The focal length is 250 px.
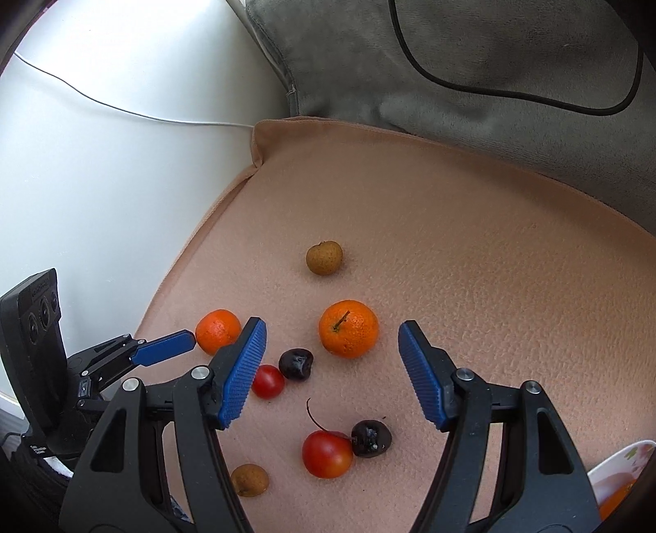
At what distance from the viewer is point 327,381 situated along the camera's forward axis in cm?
15.6

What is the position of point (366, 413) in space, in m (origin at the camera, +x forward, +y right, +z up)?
(0.137, 0.023, -0.098)

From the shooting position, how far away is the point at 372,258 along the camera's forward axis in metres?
0.185

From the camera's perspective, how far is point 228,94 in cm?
23.3

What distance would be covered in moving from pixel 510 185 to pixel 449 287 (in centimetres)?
9.9

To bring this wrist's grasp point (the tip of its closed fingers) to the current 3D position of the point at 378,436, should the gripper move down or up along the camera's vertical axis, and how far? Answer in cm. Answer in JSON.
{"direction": "down", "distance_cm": 6.4}

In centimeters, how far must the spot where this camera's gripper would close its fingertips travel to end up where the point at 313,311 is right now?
5.7

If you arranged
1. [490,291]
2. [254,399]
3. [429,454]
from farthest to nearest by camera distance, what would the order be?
[254,399] > [490,291] > [429,454]

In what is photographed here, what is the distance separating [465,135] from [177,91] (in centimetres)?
28.1

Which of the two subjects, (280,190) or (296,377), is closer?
(296,377)

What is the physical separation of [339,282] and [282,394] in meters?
0.094

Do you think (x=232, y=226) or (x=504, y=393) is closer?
(x=504, y=393)

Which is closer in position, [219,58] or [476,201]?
[476,201]

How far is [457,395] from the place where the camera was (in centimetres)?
6.5

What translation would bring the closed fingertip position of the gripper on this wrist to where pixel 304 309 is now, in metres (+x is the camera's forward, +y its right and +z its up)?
(0.058, -0.020, -0.002)

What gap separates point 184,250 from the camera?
0.916 feet

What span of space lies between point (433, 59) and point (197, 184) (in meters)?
0.271

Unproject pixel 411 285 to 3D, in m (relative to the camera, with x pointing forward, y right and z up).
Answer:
(0.164, 0.055, -0.018)

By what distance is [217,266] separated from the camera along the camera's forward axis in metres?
0.249

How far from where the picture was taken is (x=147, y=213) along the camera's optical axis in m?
0.226

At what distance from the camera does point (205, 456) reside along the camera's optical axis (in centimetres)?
3.9

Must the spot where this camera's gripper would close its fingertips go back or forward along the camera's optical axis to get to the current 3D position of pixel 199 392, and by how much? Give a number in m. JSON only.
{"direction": "back", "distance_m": 0.066}

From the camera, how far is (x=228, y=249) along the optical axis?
25.4 cm

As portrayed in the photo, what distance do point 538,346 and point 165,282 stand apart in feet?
1.231

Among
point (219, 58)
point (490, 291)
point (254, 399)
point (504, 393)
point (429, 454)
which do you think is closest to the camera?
point (504, 393)

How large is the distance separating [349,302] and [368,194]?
10.4 centimetres

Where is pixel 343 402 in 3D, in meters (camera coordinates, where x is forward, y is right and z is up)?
(0.145, 0.009, -0.093)
